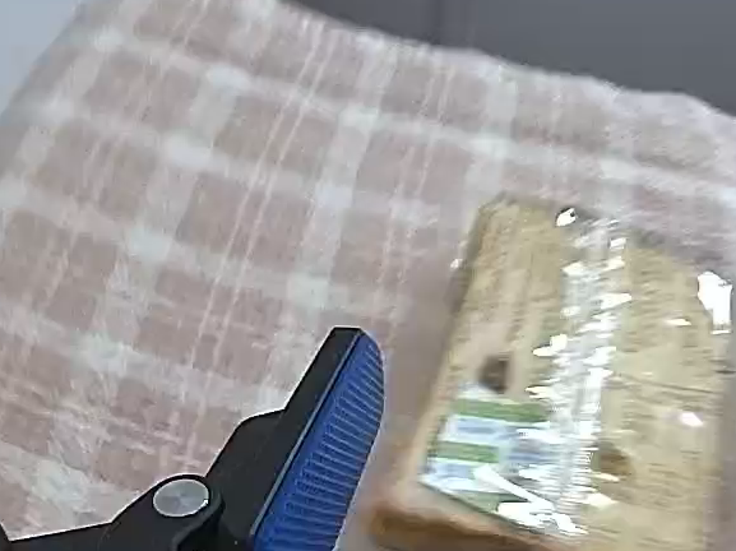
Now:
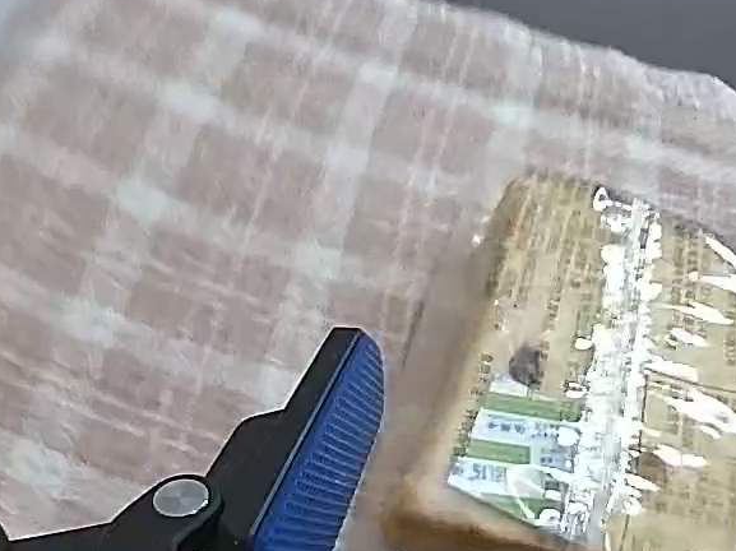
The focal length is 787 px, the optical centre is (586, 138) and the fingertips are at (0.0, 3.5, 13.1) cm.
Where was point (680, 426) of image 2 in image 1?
[640, 423]
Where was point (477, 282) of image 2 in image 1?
[452, 301]
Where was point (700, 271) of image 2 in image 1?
[661, 279]
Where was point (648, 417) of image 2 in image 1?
[608, 416]
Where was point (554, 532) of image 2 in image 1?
[519, 523]
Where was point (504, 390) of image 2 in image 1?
[473, 397]
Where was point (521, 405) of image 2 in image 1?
[489, 410]
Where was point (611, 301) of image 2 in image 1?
[572, 312]
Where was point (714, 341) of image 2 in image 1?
[674, 343]
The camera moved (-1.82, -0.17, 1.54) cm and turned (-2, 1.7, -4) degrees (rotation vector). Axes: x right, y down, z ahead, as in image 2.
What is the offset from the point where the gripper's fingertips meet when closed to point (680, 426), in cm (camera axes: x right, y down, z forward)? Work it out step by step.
Same point in image 1: (640, 423)
Lens distortion: large, but it mostly cancels out here
Corrected for the turn = (640, 423) rotated by (2, -1.7, 4) degrees = (597, 394)
Shift in x = 597 - 680 = -83 px
Pixels from centre = 597 - 586 = 11 px
Depth = (focal length * move right - pixels from centre * move ahead) / shift = (787 * (-1.82) - 11 * 1.54) / (-83) = (-1432.34 - 16.94) / (-83) = -1449.28 / (-83) = 17.5 cm
Right of the camera ≈ 2.2 cm
Down from the camera ≈ 6.8 cm
From the fingertips = (right, down, depth) - fingertips = (2.2, 6.8, 17.5) - (0.0, 3.5, 13.1) = (2.2, 3.3, 4.4) cm
Between the fingers? no
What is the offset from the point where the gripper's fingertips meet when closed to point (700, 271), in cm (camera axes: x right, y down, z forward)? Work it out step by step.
Same point in image 1: (661, 279)
Lens distortion: small
Corrected for the turn = (661, 279) rotated by (2, -1.7, 4) degrees = (628, 255)
Shift in x = 628 - 700 = -72 px
Pixels from centre = 628 - 586 = 42 px
Depth = (focal length * move right - pixels from centre * move ahead) / shift = (787 * (-1.82) - 42 * 1.54) / (-72) = (-1432.34 - 64.68) / (-72) = -1497.02 / (-72) = 20.8 cm
Right of the camera = (x - centre x) * depth / focal length = (700 - 586) * 20.8 / 787 = 3.0 cm
Down from the camera = (y - centre y) * depth / focal length = (271 - 138) * 20.8 / 787 = 3.5 cm
From the fingertips = (right, down, depth) - fingertips = (3.0, 3.5, 20.8) - (0.0, 3.5, 13.1) = (3.0, 0.0, 7.7) cm
Between the fingers? no
